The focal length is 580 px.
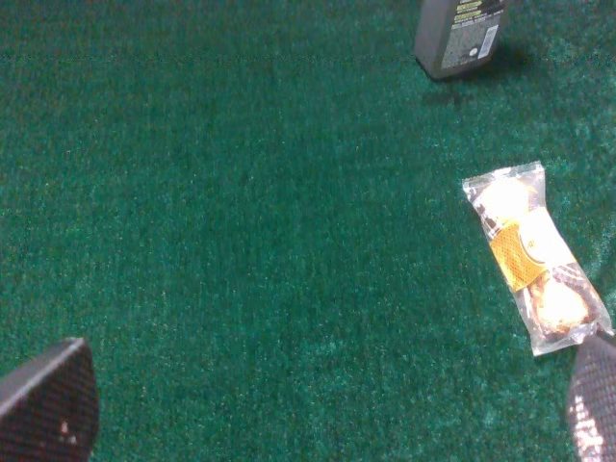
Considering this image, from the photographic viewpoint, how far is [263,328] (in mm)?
392

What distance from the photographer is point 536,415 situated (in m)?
0.362

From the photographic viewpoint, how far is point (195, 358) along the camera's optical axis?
1.244ft

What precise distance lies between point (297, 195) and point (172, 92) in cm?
16.0

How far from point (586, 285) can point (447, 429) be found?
0.467ft

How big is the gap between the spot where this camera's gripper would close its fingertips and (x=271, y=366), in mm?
261

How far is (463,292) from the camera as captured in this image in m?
0.412

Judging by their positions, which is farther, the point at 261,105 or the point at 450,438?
the point at 261,105

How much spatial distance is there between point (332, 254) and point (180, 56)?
0.260 metres

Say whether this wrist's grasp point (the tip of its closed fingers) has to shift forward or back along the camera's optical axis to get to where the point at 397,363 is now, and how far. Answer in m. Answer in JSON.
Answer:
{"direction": "forward", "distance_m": 0.257}

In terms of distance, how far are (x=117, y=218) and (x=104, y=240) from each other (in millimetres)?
20

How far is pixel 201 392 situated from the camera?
1.202 feet

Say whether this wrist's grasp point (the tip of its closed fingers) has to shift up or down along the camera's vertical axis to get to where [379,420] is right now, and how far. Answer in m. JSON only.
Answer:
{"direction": "down", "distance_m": 0.084}

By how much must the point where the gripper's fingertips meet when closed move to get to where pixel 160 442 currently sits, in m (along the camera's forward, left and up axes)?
(0.225, 0.094, -0.094)

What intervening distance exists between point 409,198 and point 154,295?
8.16 inches

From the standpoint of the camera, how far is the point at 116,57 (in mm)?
545

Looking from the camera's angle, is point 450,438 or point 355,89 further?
point 355,89

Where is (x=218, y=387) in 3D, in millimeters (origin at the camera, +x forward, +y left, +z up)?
(369, 59, -97)

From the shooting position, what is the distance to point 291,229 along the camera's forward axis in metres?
0.441

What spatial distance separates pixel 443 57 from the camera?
502mm

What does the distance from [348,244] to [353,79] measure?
189mm

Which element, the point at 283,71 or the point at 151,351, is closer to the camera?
the point at 151,351

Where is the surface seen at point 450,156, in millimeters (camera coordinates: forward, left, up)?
(492, -116, 65)

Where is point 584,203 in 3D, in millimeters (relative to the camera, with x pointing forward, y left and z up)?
(459, -212, 23)

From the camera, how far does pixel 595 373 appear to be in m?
0.114
